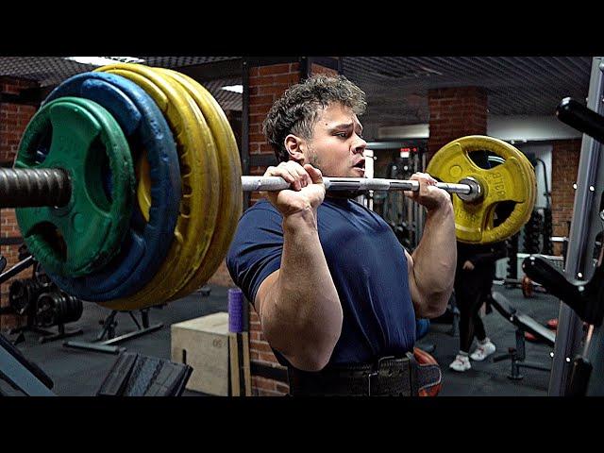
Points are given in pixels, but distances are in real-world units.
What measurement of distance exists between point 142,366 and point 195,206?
1.98 m

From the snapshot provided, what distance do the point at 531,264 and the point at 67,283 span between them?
30.2 inches

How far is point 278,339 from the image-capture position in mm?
1057

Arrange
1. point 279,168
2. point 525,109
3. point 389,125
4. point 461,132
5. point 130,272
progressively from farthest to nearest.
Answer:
point 389,125 > point 525,109 > point 461,132 > point 279,168 > point 130,272

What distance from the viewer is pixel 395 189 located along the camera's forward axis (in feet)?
4.77

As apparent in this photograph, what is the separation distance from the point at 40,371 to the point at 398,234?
129 inches

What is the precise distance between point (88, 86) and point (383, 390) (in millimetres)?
835

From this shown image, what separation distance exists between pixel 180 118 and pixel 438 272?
3.06 feet

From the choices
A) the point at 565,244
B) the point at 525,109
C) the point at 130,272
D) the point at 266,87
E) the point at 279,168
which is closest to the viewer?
the point at 130,272

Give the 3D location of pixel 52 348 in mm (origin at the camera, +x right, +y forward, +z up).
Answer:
(-1872, 4285, -917)

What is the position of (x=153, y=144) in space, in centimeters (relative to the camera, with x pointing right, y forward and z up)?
(-18, 69, 10)

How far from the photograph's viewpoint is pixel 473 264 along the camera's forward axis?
3.55m

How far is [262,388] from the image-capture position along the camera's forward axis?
10.3 feet

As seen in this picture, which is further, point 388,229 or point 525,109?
point 525,109

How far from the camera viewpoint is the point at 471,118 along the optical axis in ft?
18.6

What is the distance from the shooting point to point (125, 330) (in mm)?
4852

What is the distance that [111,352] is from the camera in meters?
4.05

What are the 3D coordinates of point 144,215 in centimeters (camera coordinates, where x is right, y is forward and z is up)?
(-20, 71, 1)

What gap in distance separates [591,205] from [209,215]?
3.13ft

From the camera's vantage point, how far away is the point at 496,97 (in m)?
6.46

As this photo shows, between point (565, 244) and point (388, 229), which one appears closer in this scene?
point (388, 229)

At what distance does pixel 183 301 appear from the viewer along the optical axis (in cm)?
637

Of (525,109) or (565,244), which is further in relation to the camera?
(525,109)
